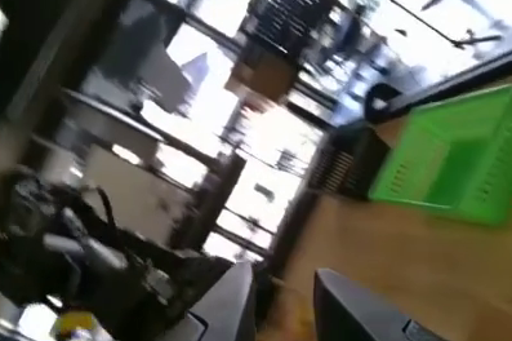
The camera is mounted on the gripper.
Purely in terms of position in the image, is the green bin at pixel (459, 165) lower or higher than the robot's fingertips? higher
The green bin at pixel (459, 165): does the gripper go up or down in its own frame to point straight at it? down
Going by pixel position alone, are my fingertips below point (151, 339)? no
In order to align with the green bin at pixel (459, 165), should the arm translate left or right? right
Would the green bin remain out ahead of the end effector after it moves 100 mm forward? yes
